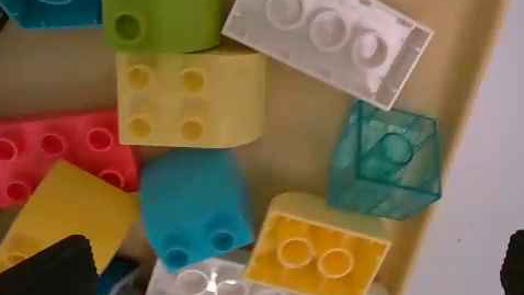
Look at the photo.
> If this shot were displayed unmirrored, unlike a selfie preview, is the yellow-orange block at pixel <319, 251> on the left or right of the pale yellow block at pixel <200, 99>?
Right
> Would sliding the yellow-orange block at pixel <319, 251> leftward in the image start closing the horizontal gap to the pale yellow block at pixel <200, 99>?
Yes
